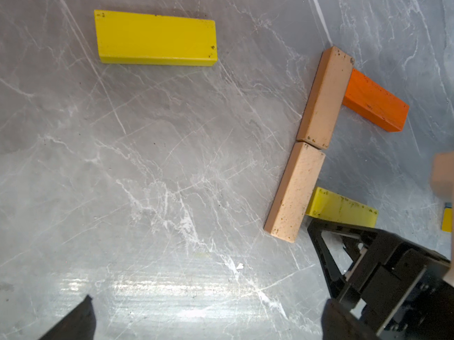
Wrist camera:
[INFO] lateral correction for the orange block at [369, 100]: right
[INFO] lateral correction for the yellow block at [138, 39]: left
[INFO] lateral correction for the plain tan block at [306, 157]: right
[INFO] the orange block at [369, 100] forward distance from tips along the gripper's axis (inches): 7
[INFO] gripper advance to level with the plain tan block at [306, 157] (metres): 0.15
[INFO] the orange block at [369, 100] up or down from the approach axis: up
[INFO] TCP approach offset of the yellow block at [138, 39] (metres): 0.14
